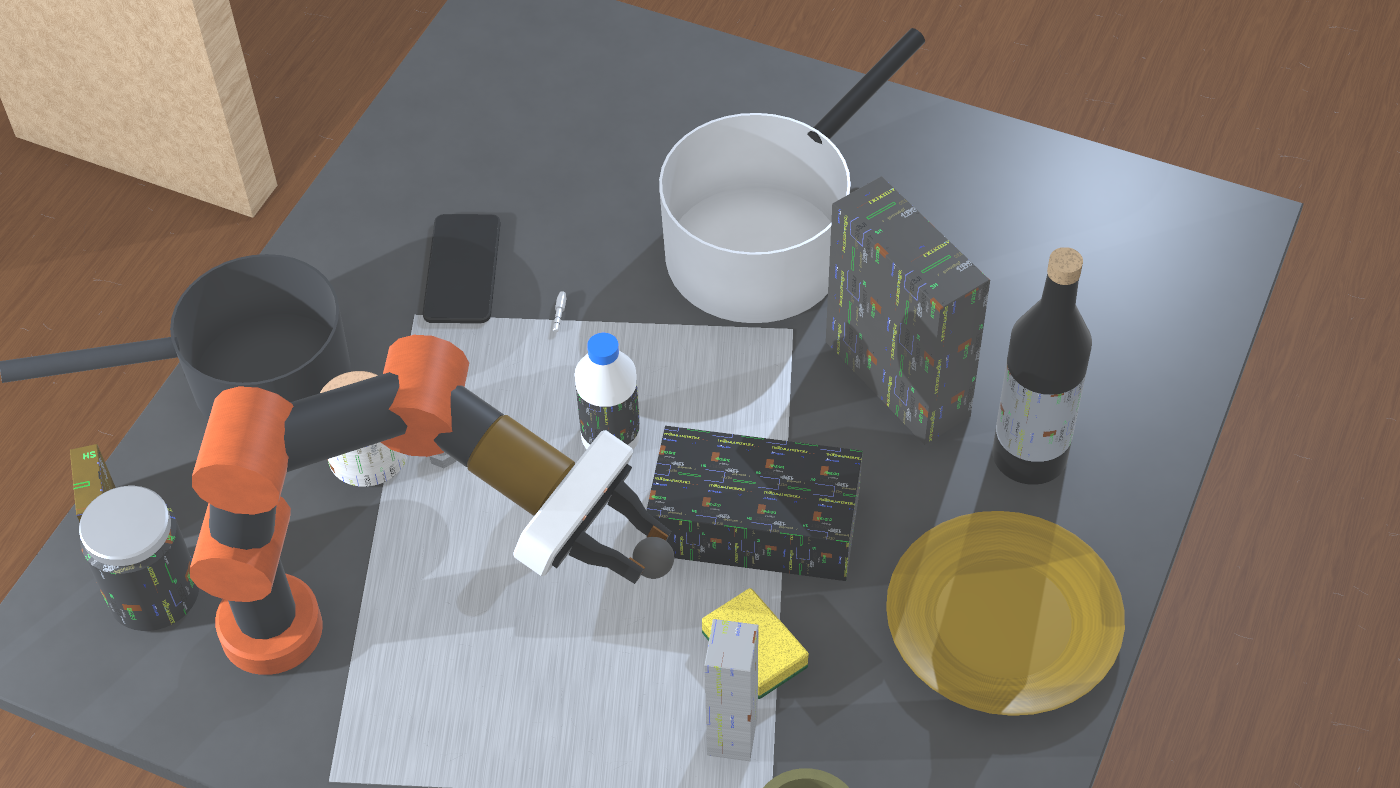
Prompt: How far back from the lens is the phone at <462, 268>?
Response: 2.28 metres

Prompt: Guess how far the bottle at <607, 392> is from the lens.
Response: 2.05 metres

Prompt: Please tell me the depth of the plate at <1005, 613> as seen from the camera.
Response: 2.02 metres

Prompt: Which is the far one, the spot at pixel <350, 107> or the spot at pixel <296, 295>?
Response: the spot at pixel <350, 107>

